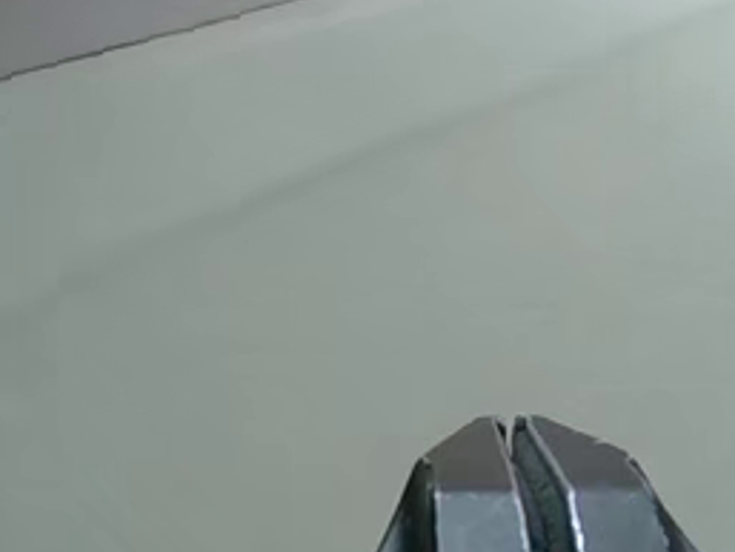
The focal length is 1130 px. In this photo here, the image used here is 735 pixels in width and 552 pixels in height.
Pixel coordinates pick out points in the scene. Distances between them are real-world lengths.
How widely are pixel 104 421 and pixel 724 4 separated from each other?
1.462ft

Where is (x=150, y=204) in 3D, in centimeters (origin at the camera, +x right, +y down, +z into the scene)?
(-5.9, -1.9, 31.5)

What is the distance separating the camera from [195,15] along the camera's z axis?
1.277ft

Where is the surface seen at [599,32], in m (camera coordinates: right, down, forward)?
(0.103, -0.107, 0.505)

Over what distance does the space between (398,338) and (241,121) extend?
0.092 meters

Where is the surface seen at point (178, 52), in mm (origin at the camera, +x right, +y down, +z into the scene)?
(-60, -71, 371)

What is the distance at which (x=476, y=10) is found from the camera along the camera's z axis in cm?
47.3

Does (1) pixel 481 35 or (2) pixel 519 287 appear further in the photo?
(1) pixel 481 35

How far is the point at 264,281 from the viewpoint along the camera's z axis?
311 mm

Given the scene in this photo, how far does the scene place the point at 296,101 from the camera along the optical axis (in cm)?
37.7

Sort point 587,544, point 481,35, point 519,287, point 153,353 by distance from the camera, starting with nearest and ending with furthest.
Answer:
point 587,544, point 153,353, point 519,287, point 481,35

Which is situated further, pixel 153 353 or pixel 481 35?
pixel 481 35

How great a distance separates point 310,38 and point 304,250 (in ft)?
0.366

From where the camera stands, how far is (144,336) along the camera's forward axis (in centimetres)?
28.0

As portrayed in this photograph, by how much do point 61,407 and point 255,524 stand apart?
0.169 feet

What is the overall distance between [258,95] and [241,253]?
0.077m

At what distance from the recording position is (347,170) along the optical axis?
362 millimetres

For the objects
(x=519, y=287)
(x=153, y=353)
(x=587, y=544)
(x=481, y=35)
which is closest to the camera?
(x=587, y=544)

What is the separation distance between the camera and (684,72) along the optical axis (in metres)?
0.513

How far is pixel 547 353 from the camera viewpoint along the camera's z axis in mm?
335

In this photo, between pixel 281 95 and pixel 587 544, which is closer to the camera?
pixel 587 544

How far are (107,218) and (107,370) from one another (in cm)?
5.2

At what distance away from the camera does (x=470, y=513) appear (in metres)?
0.074
